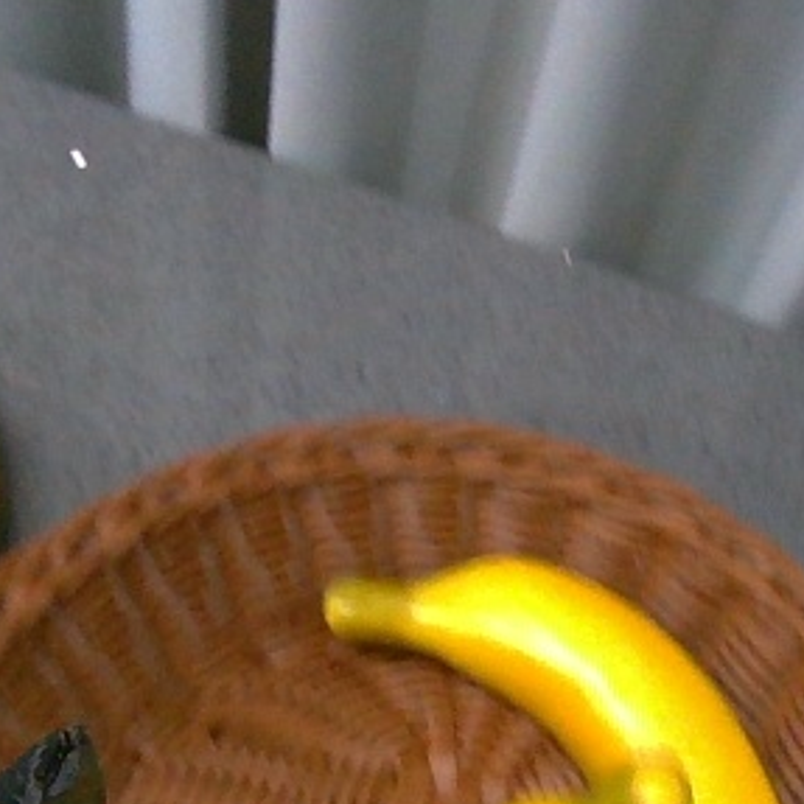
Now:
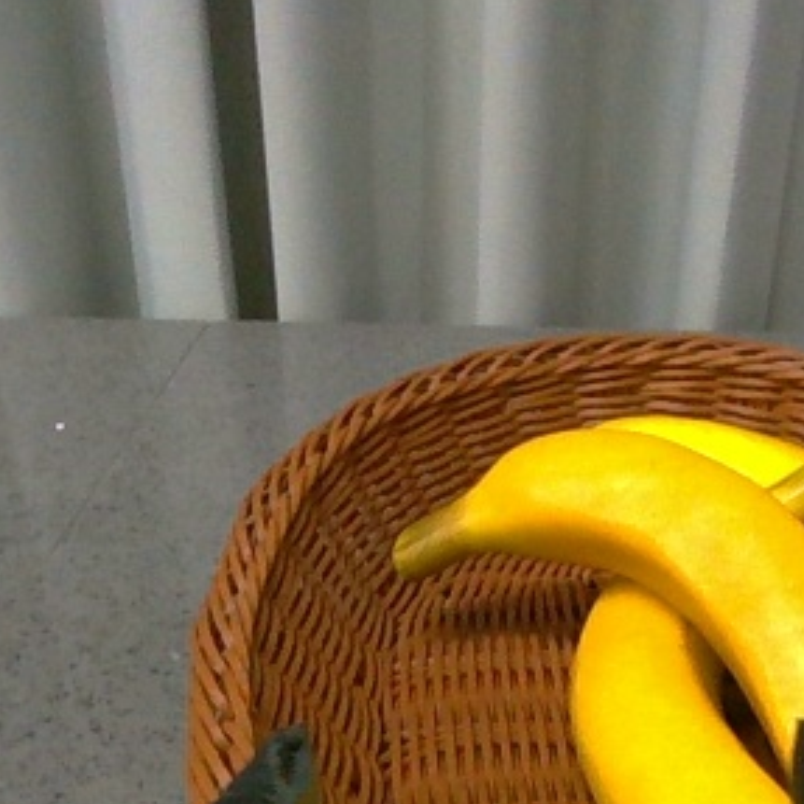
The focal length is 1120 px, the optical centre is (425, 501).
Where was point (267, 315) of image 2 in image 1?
[257, 136]
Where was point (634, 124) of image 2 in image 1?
[773, 36]
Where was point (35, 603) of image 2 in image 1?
out of view
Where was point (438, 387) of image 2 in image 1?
[281, 471]
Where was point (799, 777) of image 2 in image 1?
on the gripper
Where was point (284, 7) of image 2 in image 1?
out of view
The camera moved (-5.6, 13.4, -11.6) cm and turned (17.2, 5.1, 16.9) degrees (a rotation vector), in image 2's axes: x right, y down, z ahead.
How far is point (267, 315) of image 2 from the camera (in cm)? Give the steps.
Match in image 1: (257, 136)
Lens distortion: small
Corrected for the turn = (257, 136) rotated by (-17.2, -5.1, -16.9) degrees = (115, 553)
Shift in y = 553 - 315 = 238 px
Pixels from centre = 553 - 501 = 52 px
Depth = (focal length * move down - pixels from centre * move ahead) / shift = (1120 * 13.4 - 52 * (-11.6)) / 238 = (15008 - (-603.2)) / 238 = 15611.2 / 238 = 65.6 cm
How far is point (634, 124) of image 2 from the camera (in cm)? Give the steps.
Match in image 1: (773, 36)
Lens distortion: small
Corrected for the turn = (773, 36) rotated by (-17.2, -5.1, -16.9) degrees = (556, 339)
Shift in y = 339 - 124 = 215 px
Pixels from centre = 339 - 501 = -162 px
Depth = (focal length * move down - pixels from centre * move ahead) / shift = (1120 * 13.4 - (-162) * (-11.6)) / 215 = (15008 - 1879.2) / 215 = 13128.8 / 215 = 61.1 cm
